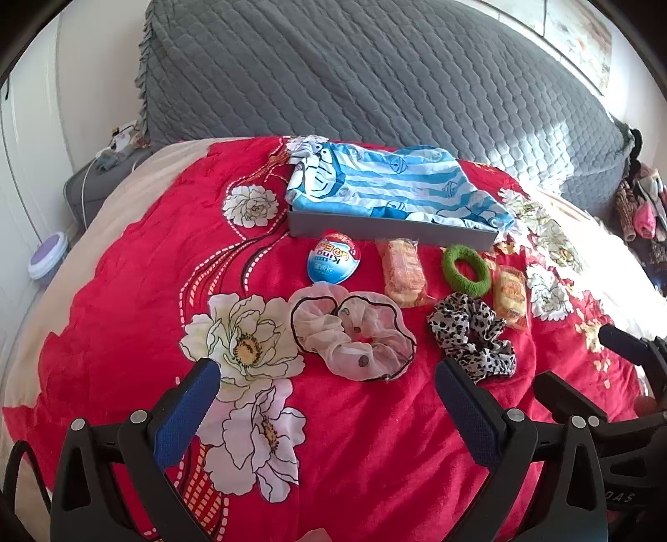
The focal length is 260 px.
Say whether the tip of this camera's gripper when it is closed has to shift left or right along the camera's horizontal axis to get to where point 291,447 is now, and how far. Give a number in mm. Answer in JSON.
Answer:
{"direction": "left", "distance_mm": 29}

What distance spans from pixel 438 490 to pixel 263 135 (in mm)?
789

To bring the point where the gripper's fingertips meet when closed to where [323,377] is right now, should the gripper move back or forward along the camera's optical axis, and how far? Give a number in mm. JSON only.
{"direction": "forward", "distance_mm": 78}

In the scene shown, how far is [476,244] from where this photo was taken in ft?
1.087

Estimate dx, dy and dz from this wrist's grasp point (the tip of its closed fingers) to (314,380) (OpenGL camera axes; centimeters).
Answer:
(-1.3, -4.4, -7.4)

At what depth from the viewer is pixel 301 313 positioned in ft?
0.661

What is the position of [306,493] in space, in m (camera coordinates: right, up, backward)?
(-0.018, -0.157, -0.149)

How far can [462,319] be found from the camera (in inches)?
8.58

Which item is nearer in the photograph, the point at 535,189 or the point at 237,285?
the point at 237,285

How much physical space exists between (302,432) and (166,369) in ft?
0.428

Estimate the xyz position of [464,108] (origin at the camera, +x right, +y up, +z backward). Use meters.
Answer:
(0.396, 0.525, -0.549)

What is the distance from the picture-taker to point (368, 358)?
0.622 ft

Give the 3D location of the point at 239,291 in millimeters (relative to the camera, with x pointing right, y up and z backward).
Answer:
(-95, -5, -259)

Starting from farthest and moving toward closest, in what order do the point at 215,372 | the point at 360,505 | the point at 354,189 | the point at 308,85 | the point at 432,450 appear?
the point at 308,85, the point at 354,189, the point at 432,450, the point at 360,505, the point at 215,372

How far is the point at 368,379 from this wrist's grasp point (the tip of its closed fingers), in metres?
0.081

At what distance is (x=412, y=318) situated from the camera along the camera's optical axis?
0.826ft

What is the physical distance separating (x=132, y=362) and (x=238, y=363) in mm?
109

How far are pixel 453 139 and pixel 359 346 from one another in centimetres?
73.3

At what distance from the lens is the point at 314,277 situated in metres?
0.271

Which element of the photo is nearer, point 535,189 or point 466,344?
point 466,344

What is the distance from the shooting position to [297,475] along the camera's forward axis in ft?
0.516

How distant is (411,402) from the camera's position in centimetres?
19.4

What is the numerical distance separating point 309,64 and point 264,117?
7.65 inches

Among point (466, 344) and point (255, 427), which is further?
point (466, 344)

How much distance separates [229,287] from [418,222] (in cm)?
23.8

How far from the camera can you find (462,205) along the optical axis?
0.389 metres

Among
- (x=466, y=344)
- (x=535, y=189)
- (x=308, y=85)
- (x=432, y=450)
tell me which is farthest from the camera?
(x=535, y=189)
